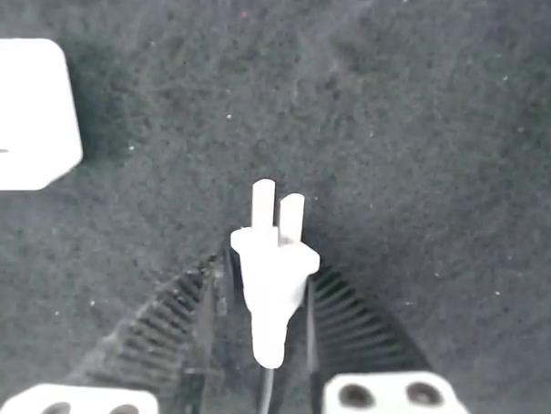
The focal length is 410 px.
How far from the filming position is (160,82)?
3.85 inches

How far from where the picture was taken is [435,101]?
102mm

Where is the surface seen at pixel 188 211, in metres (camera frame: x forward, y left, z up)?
(0.110, 0.023, -0.001)

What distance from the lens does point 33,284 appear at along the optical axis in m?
0.118

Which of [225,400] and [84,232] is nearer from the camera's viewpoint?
[84,232]

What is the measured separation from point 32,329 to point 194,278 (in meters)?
0.059

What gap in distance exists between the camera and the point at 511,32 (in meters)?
0.097

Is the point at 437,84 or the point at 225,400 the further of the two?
the point at 225,400

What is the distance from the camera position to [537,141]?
0.352ft

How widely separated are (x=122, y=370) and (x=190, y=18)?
7.6 cm

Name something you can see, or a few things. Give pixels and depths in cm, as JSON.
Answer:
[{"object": "socket", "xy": [24, 112], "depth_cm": 8.1}]

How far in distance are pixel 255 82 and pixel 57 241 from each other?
69mm

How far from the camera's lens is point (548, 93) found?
10.3 centimetres

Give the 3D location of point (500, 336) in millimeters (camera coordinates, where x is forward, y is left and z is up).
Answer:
(130, -69, -40)

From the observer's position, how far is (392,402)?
0.075 m

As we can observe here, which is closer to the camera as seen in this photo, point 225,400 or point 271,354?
point 271,354

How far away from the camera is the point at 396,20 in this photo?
9.5cm

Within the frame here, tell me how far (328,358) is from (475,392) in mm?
81
